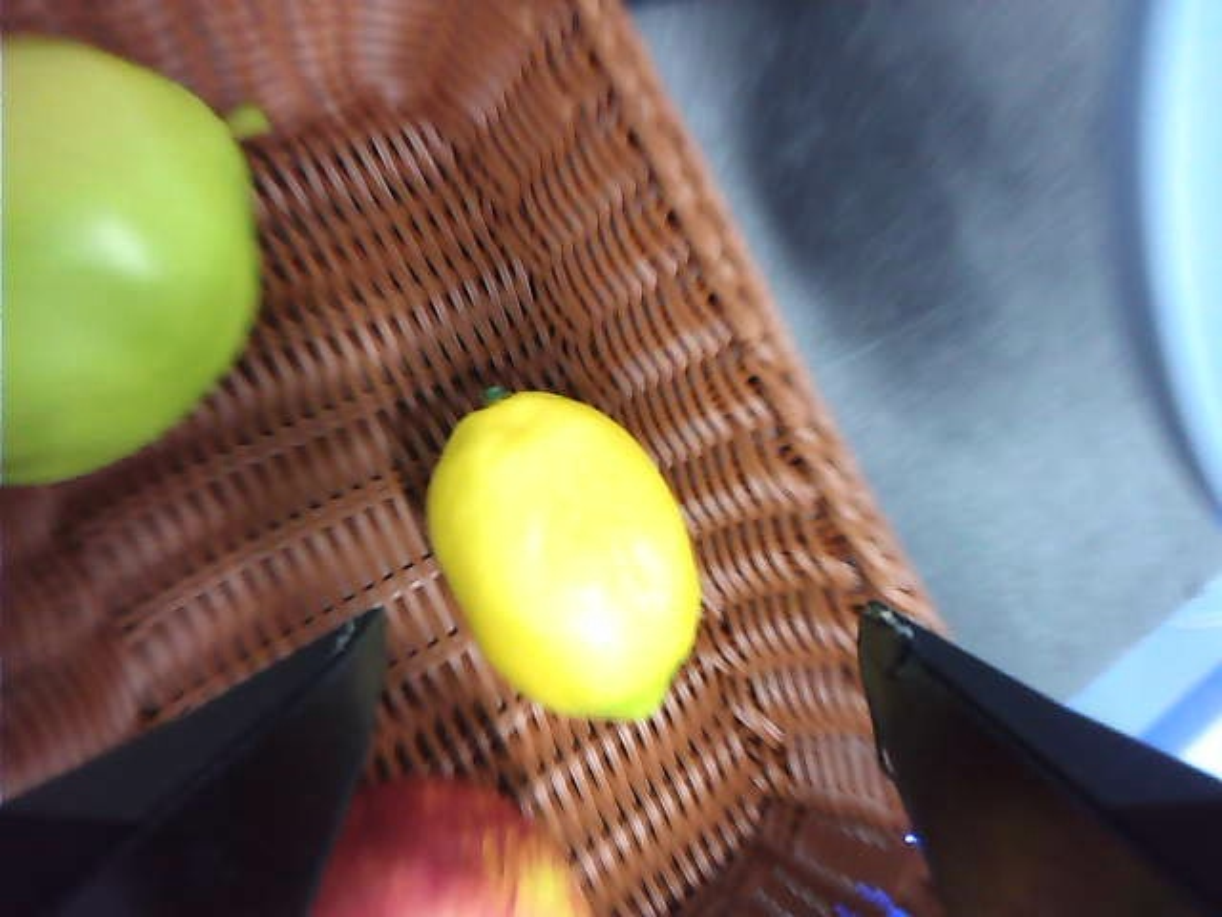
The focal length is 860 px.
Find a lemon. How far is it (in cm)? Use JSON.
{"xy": [558, 533], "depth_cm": 18.4}
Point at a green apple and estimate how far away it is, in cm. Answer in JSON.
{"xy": [128, 201], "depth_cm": 15.5}
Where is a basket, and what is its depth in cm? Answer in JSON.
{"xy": [489, 209], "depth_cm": 24.9}
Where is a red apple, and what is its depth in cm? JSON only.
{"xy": [430, 849], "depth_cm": 16.0}
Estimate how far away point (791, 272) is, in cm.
28.5
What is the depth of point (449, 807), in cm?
17.2
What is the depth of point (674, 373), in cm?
22.8
